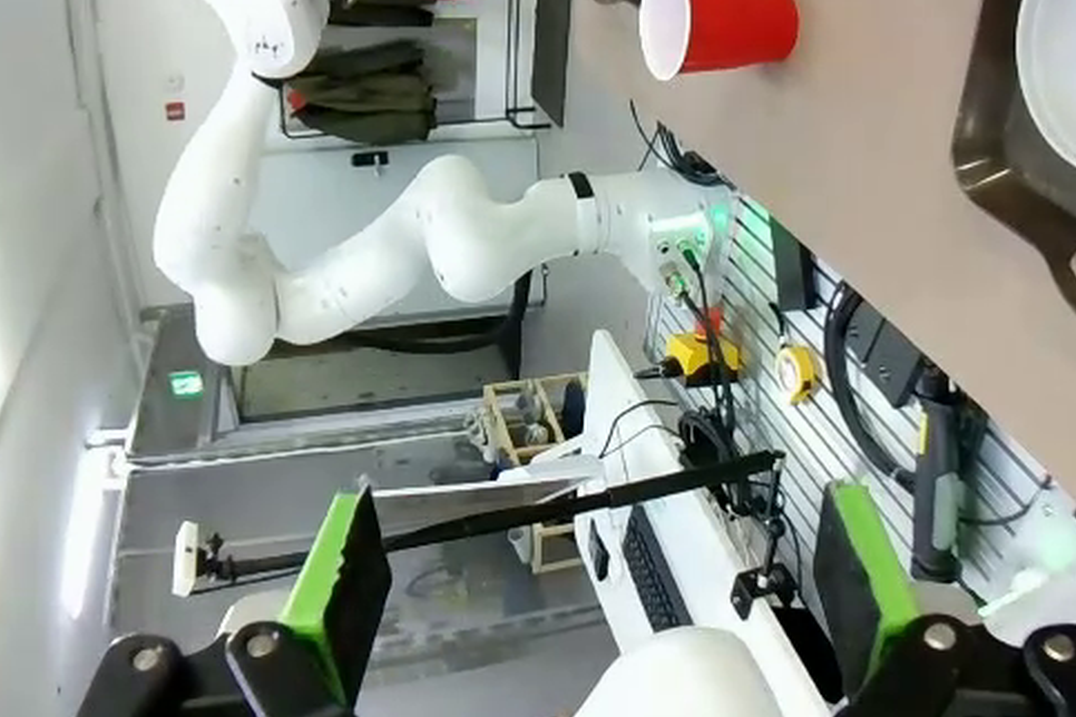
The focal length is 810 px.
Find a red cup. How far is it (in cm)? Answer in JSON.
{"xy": [707, 21], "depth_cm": 58.3}
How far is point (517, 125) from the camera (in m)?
4.401
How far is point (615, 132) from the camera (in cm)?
347.0
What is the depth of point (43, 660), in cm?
245.9
